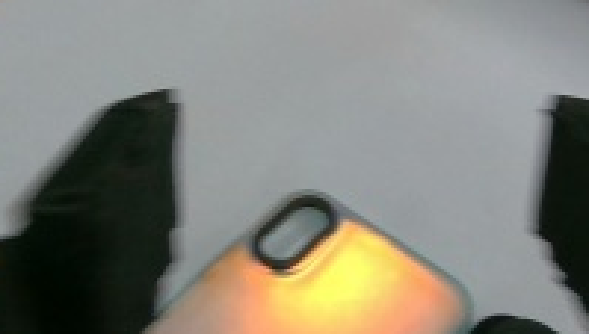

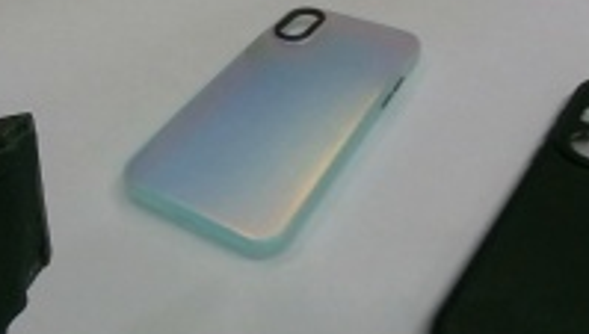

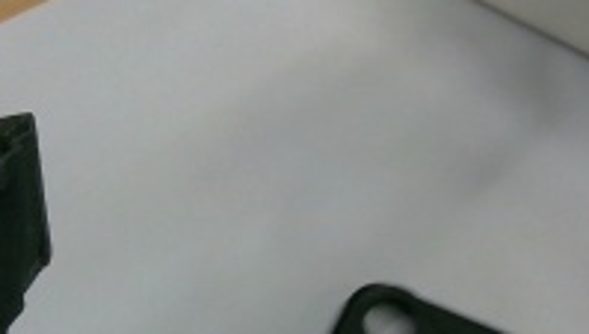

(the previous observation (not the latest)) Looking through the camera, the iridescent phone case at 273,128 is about 27 centimeters away.
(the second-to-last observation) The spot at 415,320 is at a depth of 21 centimeters.
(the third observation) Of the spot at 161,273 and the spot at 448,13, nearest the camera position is the spot at 161,273.
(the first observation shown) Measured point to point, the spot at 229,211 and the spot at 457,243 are 8 centimeters apart.
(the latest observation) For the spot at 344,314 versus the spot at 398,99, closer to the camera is the spot at 344,314.
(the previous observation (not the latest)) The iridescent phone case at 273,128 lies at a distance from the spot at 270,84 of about 3 centimeters.
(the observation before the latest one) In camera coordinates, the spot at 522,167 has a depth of 26 centimeters.
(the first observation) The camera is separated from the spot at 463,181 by 24 centimeters.
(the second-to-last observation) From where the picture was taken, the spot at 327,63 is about 30 centimeters away.
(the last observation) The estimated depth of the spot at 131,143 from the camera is 29 centimeters.
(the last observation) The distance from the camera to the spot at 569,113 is 30 centimeters.
